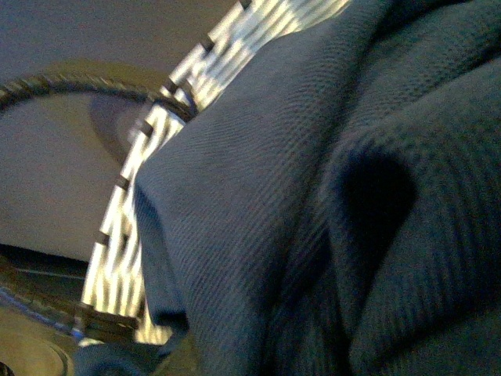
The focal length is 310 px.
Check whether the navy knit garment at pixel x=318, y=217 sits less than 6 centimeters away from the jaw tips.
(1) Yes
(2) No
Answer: 1
